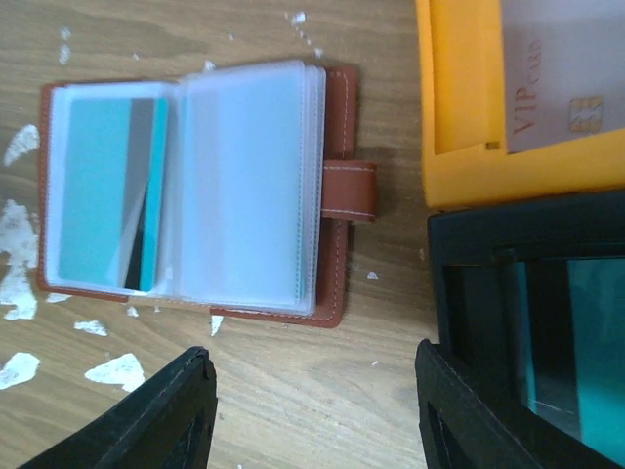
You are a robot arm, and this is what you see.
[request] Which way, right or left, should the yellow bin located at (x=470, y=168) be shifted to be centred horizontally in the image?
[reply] Left
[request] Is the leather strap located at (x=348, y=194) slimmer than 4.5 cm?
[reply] Yes
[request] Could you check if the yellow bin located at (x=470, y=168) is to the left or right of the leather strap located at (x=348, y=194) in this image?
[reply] Right
